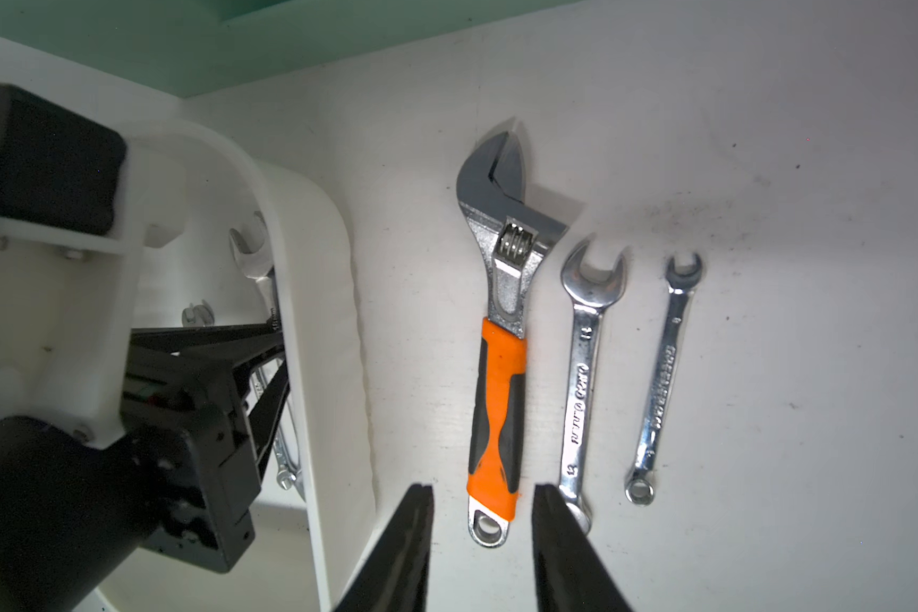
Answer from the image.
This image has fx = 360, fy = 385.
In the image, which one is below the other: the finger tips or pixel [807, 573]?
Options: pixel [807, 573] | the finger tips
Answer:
pixel [807, 573]
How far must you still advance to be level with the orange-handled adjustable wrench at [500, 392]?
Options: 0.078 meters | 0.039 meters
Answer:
0.078 meters
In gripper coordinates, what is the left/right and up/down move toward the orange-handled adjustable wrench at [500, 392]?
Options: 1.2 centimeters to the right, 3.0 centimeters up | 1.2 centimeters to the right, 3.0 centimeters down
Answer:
1.2 centimeters to the right, 3.0 centimeters down
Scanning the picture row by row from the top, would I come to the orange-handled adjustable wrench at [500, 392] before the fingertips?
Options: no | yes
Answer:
yes
